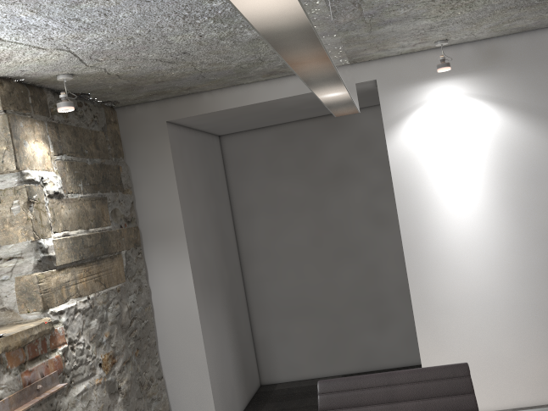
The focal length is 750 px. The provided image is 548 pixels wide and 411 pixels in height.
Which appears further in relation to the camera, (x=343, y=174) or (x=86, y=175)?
(x=343, y=174)

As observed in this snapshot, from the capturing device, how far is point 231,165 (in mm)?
5959

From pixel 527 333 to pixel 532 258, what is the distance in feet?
1.43

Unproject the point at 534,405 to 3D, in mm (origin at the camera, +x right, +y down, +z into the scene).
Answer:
(1519, 1169, 4308)

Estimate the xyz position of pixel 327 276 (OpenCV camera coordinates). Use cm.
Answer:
(42, 56, 586)

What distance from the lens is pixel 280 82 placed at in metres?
4.50

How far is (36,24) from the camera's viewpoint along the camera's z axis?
264 centimetres

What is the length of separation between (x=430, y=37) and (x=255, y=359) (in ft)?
9.96

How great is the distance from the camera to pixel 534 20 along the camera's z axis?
3988 mm

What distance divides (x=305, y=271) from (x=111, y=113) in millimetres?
2105

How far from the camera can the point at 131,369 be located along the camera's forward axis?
13.6 feet

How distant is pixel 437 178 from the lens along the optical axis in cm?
436

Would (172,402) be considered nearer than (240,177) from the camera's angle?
Yes

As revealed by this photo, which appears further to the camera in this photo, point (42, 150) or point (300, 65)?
point (42, 150)

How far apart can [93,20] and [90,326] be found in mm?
1658

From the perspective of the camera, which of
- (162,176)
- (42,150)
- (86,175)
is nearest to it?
(42,150)

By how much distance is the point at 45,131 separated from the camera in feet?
11.9

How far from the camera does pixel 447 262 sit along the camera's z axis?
4.37m

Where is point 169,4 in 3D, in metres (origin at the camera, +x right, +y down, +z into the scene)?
(-0.36, -0.70, 2.65)

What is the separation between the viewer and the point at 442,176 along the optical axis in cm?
436

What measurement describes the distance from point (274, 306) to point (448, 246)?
195 cm

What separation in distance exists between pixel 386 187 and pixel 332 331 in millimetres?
1202

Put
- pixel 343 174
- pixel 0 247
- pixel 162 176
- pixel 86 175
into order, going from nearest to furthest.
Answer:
pixel 0 247 → pixel 86 175 → pixel 162 176 → pixel 343 174
